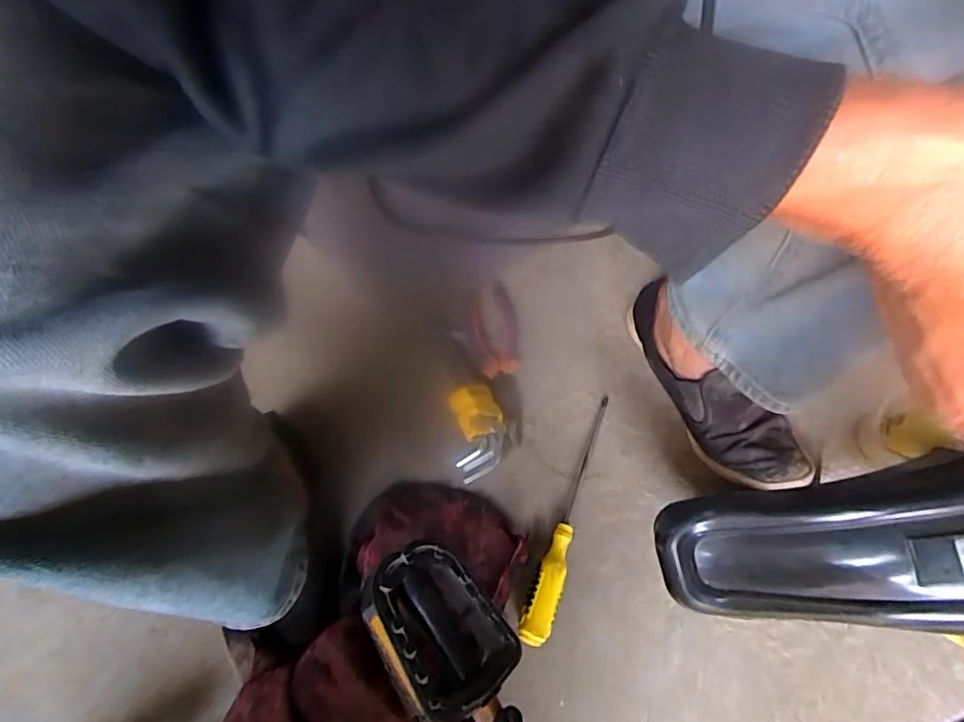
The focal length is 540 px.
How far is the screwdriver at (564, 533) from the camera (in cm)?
53.2
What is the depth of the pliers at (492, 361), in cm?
61.5
